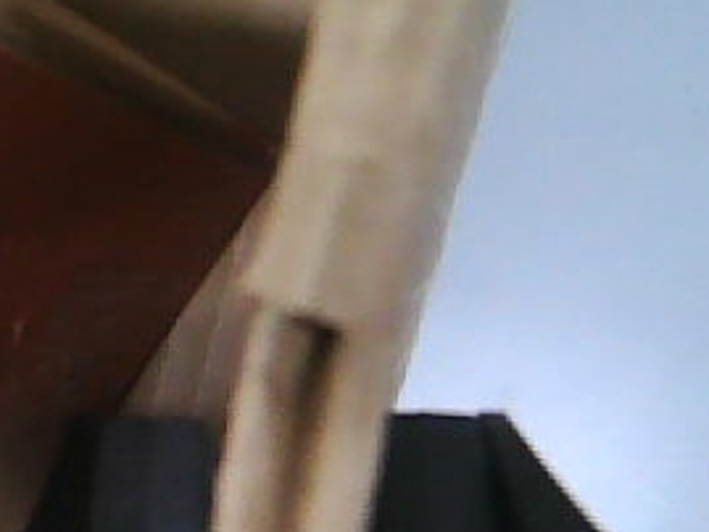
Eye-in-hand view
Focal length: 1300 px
Measured from the camera, the spot at pixel (254, 11) is 0.242 m away.
The 3D distance between the spot at pixel (80, 446) and the spot at pixel (607, 341) comes to 0.980 m.
Seen from the camera, the spot at pixel (607, 341) lies at a depth of 1.061 m.
Between the spot at pixel (180, 143) and the spot at pixel (417, 9), the one more in the foreground is the spot at pixel (417, 9).
The distance between the lens and the spot at pixel (359, 138) is 0.077 m.
The camera sees the spot at pixel (420, 206) at a depth of 0.081 m.
Relative to the camera, the spot at pixel (80, 446) sits at a depth of 0.108 m.
